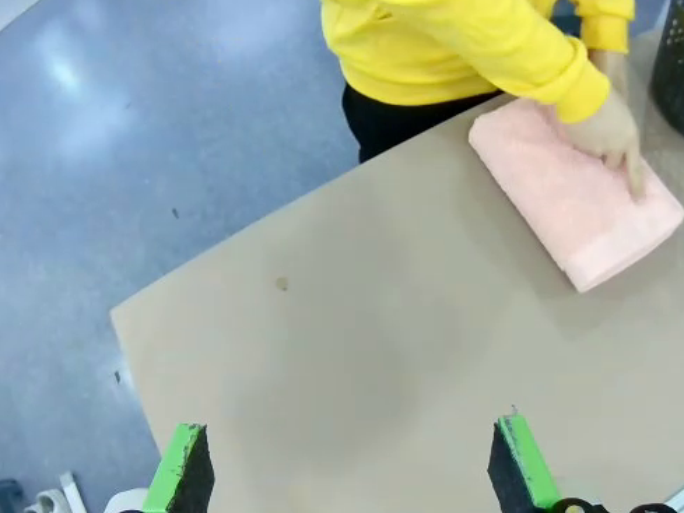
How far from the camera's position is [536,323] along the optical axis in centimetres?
60.1

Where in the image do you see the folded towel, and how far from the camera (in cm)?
[575,196], 58.2 cm

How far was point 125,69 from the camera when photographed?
6.914ft

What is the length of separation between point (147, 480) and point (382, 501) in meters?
1.263

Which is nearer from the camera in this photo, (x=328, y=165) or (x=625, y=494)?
(x=625, y=494)

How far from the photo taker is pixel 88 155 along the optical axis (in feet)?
6.494

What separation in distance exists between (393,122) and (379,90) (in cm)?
7.9

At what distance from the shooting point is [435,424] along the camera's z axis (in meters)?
0.585

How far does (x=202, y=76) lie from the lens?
199.2 cm

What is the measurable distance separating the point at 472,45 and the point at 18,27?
3.131 meters

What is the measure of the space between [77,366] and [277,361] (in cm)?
140.1

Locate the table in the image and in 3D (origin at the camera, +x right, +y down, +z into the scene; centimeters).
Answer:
(369, 354), at (3.5, 12.2, 62.6)

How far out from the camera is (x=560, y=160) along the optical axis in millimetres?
601

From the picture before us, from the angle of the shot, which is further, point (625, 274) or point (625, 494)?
point (625, 274)

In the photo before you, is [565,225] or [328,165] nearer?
[565,225]

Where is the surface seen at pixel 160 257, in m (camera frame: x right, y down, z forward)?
(-0.652, -0.001, 1.746)

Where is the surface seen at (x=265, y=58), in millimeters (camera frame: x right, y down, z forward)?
(-315, -814, 1959)

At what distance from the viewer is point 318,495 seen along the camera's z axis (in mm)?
581

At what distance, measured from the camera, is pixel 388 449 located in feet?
1.919
